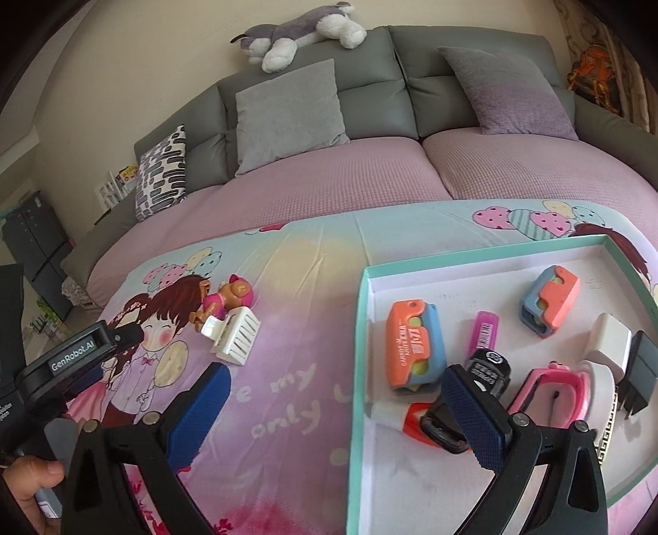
The black bottle seen at 487,368 is how far from the camera? -> 117 mm.
Pixel 441,435 is how far from the camera? -> 105 mm.
Pixel 447,140 is how far from the camera? -> 596 mm.
Pixel 490,408 is how far from the camera? -> 69 mm.
